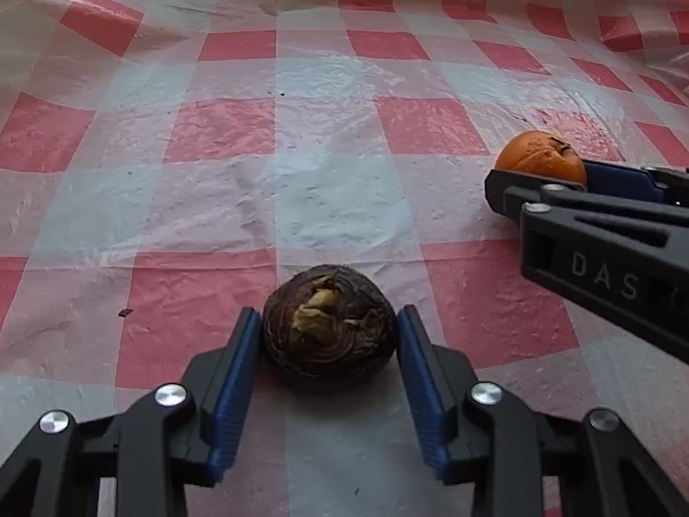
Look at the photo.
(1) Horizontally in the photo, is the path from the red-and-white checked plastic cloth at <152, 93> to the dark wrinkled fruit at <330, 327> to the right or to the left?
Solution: right
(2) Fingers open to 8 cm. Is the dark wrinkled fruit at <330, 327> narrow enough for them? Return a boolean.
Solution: true
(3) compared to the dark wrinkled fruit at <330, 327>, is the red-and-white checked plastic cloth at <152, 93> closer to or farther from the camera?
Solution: farther
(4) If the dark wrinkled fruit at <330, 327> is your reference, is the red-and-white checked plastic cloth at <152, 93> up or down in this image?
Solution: up
